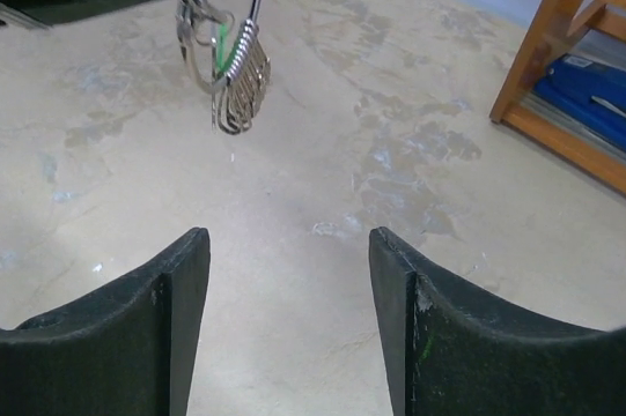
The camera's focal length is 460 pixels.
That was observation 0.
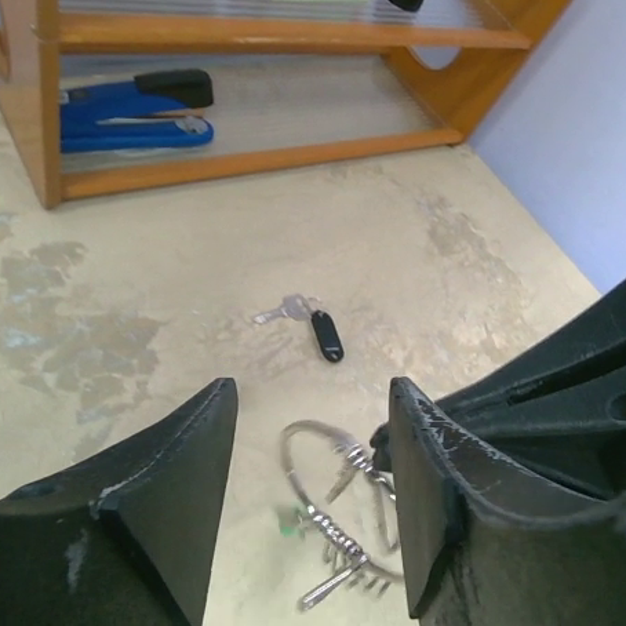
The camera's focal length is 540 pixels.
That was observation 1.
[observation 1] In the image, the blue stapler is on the left.
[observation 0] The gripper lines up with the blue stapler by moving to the right.
